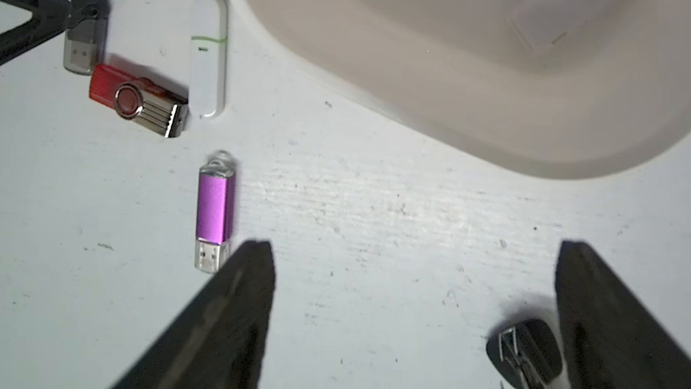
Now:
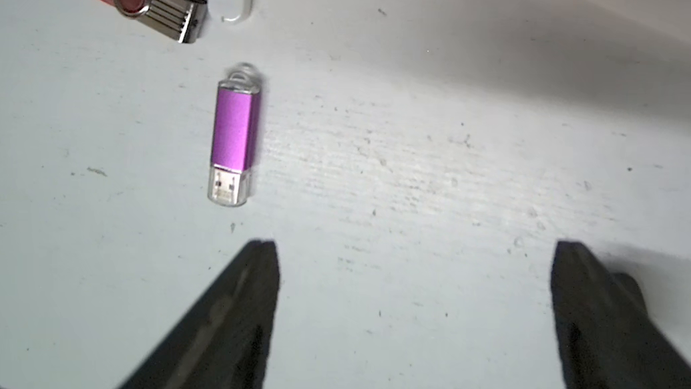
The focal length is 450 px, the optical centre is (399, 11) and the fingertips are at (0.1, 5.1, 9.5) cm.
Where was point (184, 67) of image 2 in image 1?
[173, 155]
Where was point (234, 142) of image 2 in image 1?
[214, 219]
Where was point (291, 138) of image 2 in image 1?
[261, 212]
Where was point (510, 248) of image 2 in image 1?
[444, 300]
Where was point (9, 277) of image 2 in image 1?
[35, 340]
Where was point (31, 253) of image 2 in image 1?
[52, 319]
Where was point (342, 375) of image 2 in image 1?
out of view
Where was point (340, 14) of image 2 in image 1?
[295, 107]
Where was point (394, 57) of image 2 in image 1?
[340, 140]
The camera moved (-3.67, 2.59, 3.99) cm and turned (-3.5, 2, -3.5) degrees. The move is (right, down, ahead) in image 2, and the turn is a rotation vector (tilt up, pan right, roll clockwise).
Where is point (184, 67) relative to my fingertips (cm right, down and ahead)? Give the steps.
In image 1: (173, 155)
Lens distortion: small, but non-square pixels can throw off triangulation
Estimated depth ~ 19.0 cm
Right of the camera ~ -9.1 cm
Down from the camera ~ 2.2 cm
Offset = (right, down, depth) - fingertips = (-9.1, 2.2, 19.0) - (0.1, 5.1, 9.5) = (-9.2, -2.9, 9.5) cm
Would the fingertips close on that exact spot? no
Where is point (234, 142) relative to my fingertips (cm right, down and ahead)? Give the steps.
In image 1: (214, 219)
Lens distortion: small
With the camera's turn undone = (214, 219) rotated by (3.5, -2, 3.5) degrees = (189, 178)
Shift in x = 189 - 234 = -45 px
Pixels from centre = 189 - 399 = -210 px
Depth = (focal length * move right - pixels from centre * move ahead) / shift = (450 * (-3.67) - (-210) * 3.99) / (-45) = (-1651.5 - (-837.9)) / (-45) = -813.6 / (-45) = 18.1 cm
Right of the camera ~ -6.6 cm
Down from the camera ~ 4.9 cm
Offset = (right, down, depth) - fingertips = (-6.6, 4.9, 18.1) - (0.1, 5.1, 9.5) = (-6.7, -0.2, 8.6) cm
Would the fingertips close on that exact spot? no
